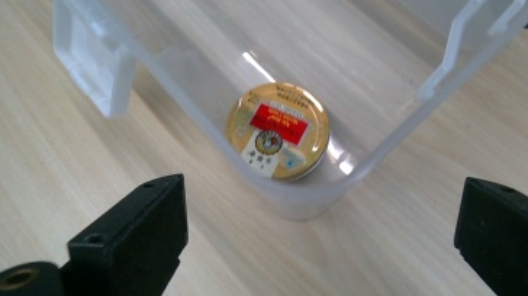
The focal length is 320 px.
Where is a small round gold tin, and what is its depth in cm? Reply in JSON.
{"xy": [276, 129], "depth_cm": 21.7}
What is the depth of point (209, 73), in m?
0.257
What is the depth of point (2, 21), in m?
0.271
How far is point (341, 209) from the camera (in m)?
0.223
